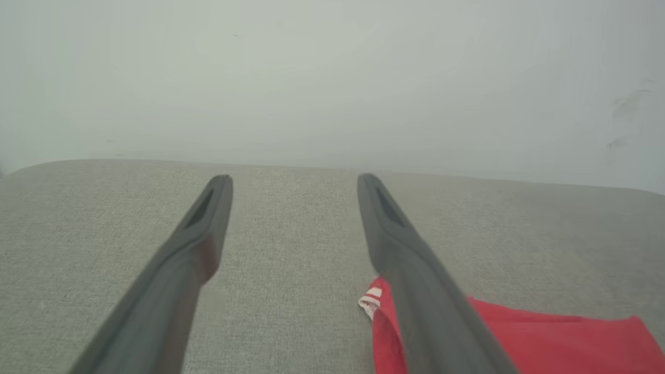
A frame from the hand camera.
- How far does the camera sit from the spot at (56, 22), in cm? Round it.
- 49 cm, roughly.
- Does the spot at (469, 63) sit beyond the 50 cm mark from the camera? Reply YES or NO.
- YES
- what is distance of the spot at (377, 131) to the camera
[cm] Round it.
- About 66 cm.
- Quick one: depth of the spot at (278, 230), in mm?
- It's roughly 328 mm from the lens.
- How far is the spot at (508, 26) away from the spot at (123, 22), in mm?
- The distance is about 695 mm.
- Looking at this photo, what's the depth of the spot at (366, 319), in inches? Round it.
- About 10 in.
